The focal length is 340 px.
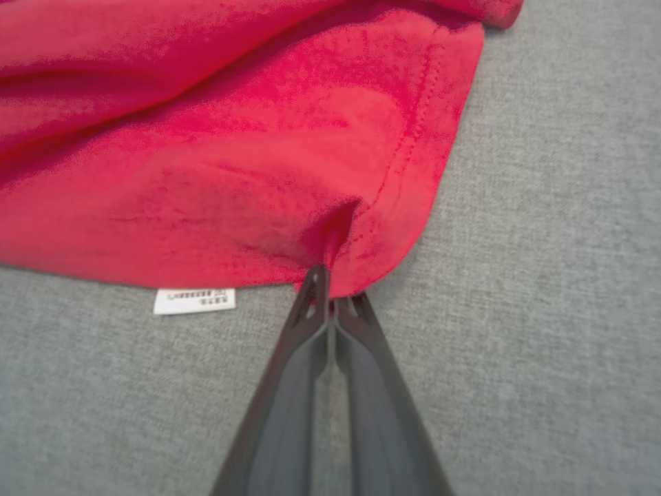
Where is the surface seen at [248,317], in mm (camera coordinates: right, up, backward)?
(-25, -21, -103)

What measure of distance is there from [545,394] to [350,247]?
0.064 metres

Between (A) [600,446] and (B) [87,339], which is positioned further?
(B) [87,339]

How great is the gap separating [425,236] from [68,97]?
5.31 inches

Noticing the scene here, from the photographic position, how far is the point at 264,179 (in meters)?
0.099

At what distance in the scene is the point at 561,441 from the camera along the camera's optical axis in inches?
3.36

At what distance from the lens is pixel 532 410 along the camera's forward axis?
0.088 metres

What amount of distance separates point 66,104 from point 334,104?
0.321 feet

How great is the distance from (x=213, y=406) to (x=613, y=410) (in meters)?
0.107

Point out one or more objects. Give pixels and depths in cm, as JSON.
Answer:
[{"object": "small white sewn-in label", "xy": [195, 302], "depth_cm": 10.6}]

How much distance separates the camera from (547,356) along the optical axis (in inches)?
3.61

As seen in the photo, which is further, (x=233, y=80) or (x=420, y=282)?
(x=233, y=80)

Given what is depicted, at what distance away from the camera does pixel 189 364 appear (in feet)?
0.332

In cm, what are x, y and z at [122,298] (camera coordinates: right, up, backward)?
(-6.9, -1.7, -11.0)

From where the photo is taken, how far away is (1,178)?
4.95 inches

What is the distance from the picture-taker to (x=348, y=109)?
0.394 ft

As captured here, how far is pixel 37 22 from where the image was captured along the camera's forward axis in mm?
104

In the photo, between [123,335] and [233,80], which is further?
[233,80]
